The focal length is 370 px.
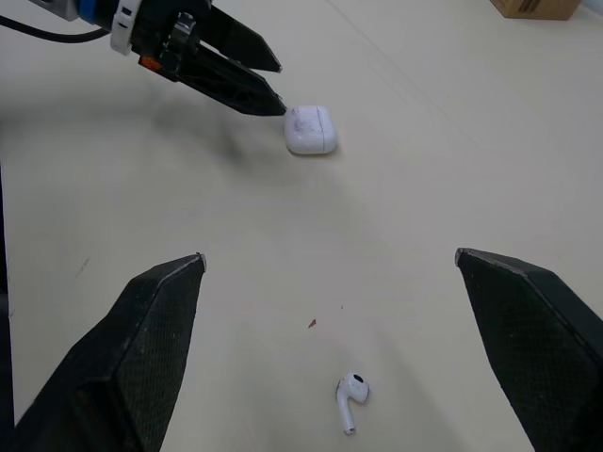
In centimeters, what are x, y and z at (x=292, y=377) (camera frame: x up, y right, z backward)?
(-8.3, -0.5, -20.2)

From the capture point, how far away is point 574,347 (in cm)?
6.0

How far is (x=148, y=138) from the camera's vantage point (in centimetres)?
30.3

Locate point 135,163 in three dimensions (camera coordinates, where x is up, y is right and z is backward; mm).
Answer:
(49, -130, -286)

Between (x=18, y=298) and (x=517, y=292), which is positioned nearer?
(x=517, y=292)

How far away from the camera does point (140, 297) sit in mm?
71

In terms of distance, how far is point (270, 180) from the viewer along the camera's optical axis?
11.59 inches

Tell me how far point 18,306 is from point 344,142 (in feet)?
0.868

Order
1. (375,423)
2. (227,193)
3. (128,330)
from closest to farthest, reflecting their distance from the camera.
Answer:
(128,330), (375,423), (227,193)

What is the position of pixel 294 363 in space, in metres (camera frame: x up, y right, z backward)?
(-0.078, -0.004, -0.207)

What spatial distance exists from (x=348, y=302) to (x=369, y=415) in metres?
0.066

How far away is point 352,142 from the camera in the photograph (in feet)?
1.086

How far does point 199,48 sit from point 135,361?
0.227 m

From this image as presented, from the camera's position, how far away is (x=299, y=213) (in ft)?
0.917

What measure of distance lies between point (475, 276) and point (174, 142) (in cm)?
27.0

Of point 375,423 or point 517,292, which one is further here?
point 375,423

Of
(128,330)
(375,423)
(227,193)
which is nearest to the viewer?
(128,330)

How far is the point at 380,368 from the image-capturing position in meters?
0.211

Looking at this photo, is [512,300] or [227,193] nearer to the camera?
[512,300]

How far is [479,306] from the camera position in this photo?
0.092 meters

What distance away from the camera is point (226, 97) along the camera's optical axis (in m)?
0.262

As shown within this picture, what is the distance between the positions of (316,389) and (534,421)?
5.73 inches
